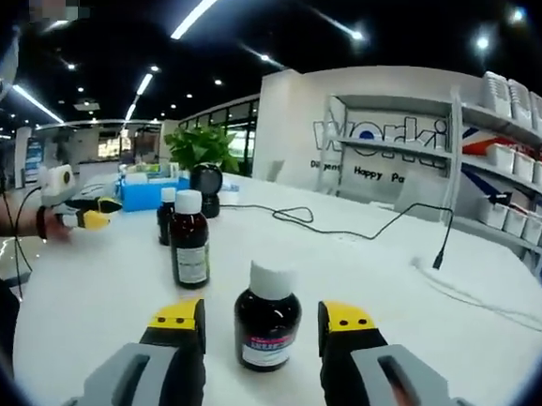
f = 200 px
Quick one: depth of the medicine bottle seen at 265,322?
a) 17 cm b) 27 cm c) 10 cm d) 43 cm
c

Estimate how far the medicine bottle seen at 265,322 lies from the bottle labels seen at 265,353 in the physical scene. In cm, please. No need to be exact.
3 cm

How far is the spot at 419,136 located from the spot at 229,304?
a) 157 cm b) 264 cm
b

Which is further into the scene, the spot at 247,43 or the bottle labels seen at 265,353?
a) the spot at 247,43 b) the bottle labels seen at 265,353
a

